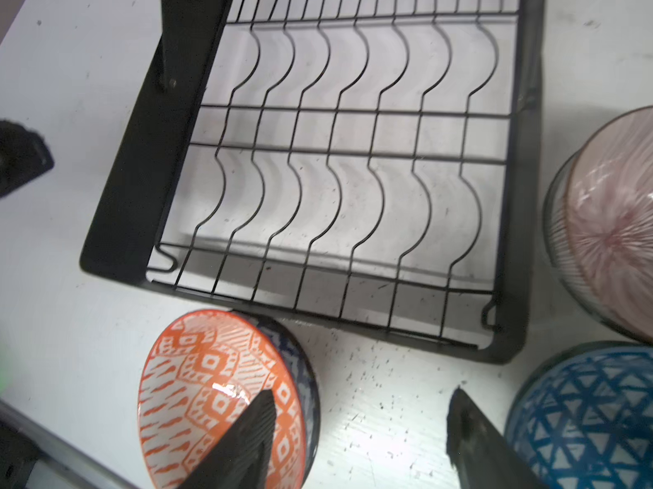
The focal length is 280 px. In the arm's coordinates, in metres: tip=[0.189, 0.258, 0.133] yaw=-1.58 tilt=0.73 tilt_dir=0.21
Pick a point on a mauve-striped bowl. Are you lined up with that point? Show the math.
Mauve-striped bowl: at (652, 207)
Where the gripper would land if lowered straight down: (390, 355)
Error right in the picture: about 0.166 m
Error up in the picture: about 0.086 m
Picture right, in the arm's axes = (cos(yaw), sin(yaw)) = (cos(-1.58), sin(-1.58)) = (-0.009, -1.000)
Picture up, in the arm's axes = (-sin(yaw), cos(yaw)) = (1.000, -0.009)
Move = error right * picture right + error up * picture up = 0.166 * (-0.009, -1.000) + 0.086 * (1.000, -0.009) = (0.085, -0.167) m
Goal = tip + move = (0.189, 0.258) + (0.085, -0.167) = (0.274, 0.091) m
Length of the move = sqrt(0.085^2 + (-0.167)^2) = 0.187 m
Lined up (within 0.02 m)? 0.187 >= 0.02, so no
